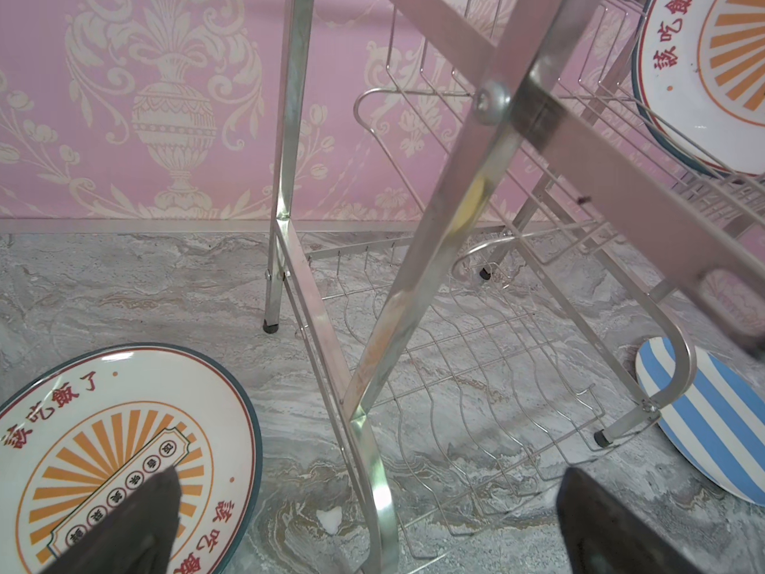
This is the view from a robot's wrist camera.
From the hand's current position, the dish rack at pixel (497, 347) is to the right.
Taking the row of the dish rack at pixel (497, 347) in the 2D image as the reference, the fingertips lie below it.
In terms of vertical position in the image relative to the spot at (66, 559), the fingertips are further up.
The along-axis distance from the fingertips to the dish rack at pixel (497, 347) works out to 0.325 meters.
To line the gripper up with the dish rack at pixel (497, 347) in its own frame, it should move 0.160 meters to the right and 0.211 meters down.
